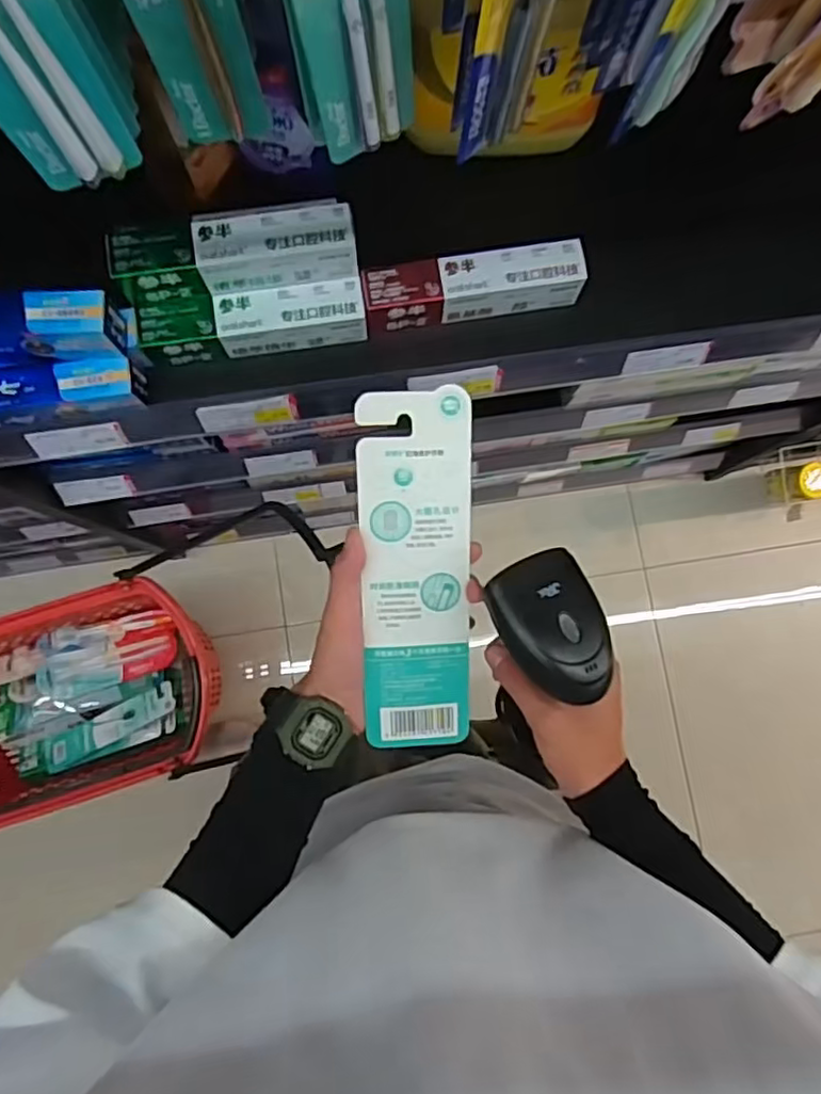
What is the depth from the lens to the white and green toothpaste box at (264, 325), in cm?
68.3
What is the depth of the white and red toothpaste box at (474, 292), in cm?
69.4
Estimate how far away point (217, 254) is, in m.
0.613
